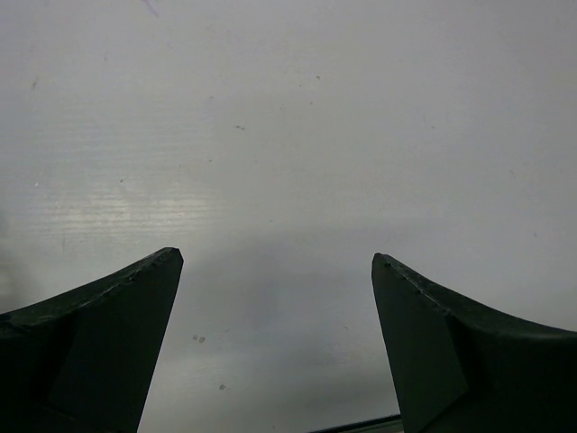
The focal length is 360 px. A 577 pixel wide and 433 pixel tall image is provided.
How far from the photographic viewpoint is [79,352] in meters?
0.08

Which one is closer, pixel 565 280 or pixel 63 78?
pixel 63 78

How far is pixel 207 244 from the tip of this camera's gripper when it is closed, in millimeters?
124

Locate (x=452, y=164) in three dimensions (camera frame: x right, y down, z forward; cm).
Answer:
(14.3, -4.8, 30.9)

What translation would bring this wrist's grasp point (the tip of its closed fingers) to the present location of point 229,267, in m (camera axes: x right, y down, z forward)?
(-0.038, 0.019, 0.115)

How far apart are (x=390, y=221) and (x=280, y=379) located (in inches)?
6.01

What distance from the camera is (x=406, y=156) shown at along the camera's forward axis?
0.30 meters

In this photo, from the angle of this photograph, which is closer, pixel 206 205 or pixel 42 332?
pixel 42 332

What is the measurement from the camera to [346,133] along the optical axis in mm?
289

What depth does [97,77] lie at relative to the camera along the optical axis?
250 mm

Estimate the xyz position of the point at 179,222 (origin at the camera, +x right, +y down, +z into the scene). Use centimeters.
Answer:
(-7.9, 0.2, 25.8)

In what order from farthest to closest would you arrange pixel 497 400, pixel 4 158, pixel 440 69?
pixel 440 69
pixel 4 158
pixel 497 400

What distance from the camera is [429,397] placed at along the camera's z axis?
8.8cm

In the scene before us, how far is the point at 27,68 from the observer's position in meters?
0.24

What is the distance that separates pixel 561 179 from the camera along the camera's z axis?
0.33 m

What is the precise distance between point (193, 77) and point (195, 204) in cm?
9.6

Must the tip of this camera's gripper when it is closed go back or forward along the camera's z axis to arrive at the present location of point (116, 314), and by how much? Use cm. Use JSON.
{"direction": "back", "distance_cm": 5.2}

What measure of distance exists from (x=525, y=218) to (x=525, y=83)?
0.13m

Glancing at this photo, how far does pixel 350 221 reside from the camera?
0.29 m

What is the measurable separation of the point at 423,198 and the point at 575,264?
0.17 meters

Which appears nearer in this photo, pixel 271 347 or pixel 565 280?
pixel 271 347

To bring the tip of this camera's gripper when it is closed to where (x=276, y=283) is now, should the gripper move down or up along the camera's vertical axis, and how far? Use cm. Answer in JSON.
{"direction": "down", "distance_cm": 3.2}

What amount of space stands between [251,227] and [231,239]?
0.057 ft

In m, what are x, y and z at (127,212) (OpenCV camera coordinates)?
(-0.114, -0.005, 0.251)

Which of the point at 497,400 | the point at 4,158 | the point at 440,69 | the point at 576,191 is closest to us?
the point at 497,400

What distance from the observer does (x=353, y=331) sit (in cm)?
28.3

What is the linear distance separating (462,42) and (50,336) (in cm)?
36.9
